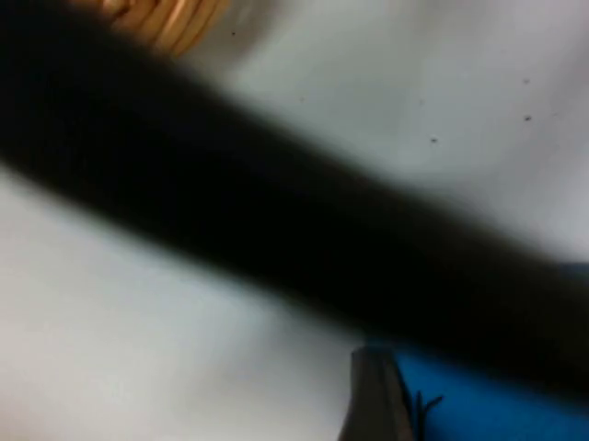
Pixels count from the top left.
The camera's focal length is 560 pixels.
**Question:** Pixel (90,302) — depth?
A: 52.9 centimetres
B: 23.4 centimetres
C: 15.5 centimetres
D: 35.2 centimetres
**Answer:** C

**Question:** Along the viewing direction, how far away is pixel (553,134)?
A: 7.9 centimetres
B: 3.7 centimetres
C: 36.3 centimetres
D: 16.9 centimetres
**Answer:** D

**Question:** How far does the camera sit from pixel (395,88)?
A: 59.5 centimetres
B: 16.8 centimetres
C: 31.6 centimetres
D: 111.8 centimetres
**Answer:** B

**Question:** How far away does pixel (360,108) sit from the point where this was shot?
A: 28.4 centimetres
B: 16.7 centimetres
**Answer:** B

